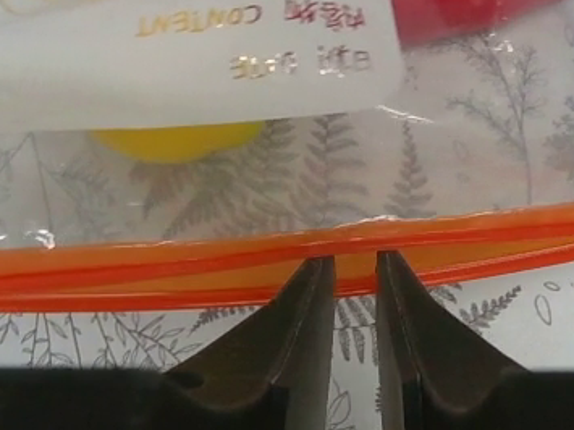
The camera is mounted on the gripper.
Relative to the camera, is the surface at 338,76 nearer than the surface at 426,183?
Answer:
yep
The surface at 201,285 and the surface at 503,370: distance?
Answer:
about 0.151 metres
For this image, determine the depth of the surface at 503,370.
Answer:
about 0.078 metres
